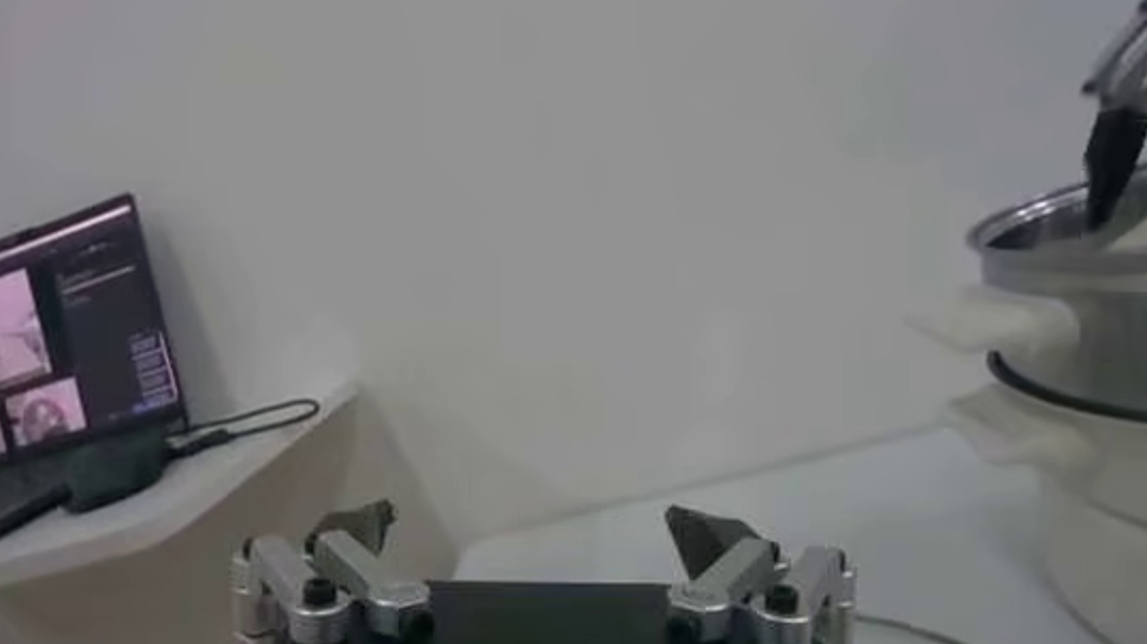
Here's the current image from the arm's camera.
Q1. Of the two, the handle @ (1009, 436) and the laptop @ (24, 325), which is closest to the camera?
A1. I'd say the handle.

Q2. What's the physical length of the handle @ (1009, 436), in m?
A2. Around 0.075 meters long.

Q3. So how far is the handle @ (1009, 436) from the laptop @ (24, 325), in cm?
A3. Approximately 92.6 centimeters.

